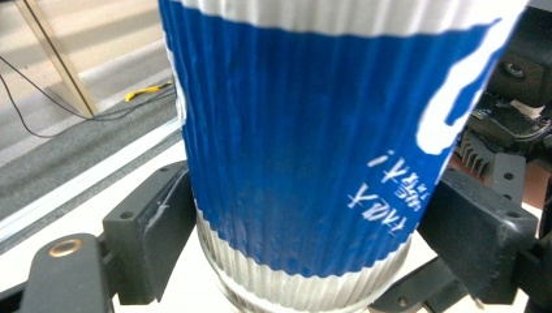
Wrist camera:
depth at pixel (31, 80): 124 cm
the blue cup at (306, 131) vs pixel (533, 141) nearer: the blue cup at (306, 131)
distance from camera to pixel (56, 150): 133 cm
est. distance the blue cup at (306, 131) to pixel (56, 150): 166 cm
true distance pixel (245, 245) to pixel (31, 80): 162 cm
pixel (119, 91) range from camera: 161 cm
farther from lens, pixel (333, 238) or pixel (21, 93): pixel (21, 93)
